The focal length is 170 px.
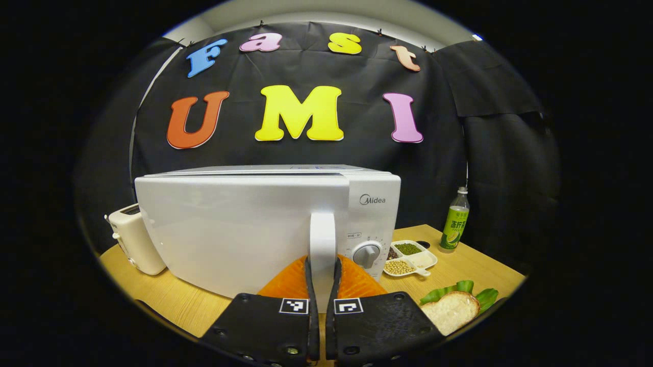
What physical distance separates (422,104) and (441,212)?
638mm

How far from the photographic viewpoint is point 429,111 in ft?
2.040

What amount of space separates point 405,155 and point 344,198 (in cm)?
62.2

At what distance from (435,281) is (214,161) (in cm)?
79.9

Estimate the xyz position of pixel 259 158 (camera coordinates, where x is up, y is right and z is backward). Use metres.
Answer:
(0.117, -0.245, -0.573)

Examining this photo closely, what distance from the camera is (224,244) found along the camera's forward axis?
132mm

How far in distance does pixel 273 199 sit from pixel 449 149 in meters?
0.896

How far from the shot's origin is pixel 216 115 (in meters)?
0.497

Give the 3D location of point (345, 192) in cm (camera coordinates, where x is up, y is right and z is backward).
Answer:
(-0.6, 1.7, -13.6)

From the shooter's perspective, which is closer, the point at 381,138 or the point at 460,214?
the point at 460,214

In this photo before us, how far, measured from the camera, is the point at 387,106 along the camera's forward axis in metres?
0.604

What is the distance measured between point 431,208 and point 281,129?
2.631ft

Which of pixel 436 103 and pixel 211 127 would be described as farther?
pixel 436 103

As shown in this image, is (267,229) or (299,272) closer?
(299,272)

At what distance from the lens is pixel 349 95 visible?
0.597m

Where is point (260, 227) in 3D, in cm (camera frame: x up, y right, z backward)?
(-4.2, -5.6, -13.2)

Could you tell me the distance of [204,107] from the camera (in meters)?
0.471

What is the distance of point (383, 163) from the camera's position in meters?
0.627

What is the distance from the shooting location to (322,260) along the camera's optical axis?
0.374 ft

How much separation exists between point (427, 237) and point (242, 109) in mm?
861

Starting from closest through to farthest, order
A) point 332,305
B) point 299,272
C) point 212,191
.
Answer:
1. point 332,305
2. point 299,272
3. point 212,191

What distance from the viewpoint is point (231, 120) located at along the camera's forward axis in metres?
0.522

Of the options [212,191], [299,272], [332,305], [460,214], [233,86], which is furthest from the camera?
[233,86]
